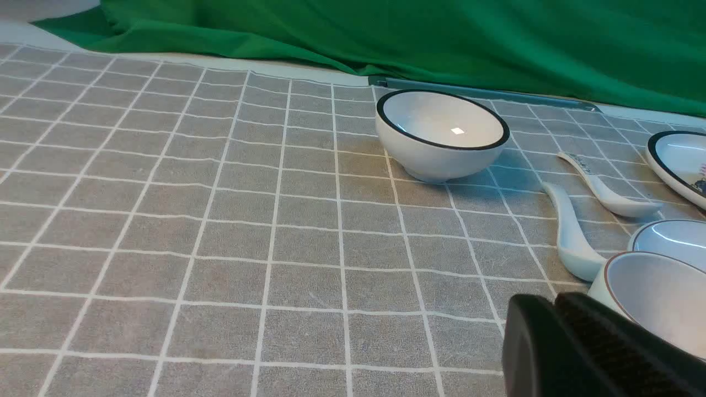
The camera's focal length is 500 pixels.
pixel [19, 249] observed depth	0.304 metres
depth at pixel [602, 198]	0.443 metres
camera depth of pixel [314, 306]	0.300 metres
nearer the camera, pixel [61, 167] or pixel [399, 17]	Pixel [61, 167]
depth to pixel [290, 221]	0.364 metres
measured distance pixel [399, 17] to pixel [581, 284]	0.391 metres
pixel [290, 221]–pixel [61, 167] distance	0.178 metres
spatial distance pixel [19, 249] to pixel [602, 198]	0.446 metres
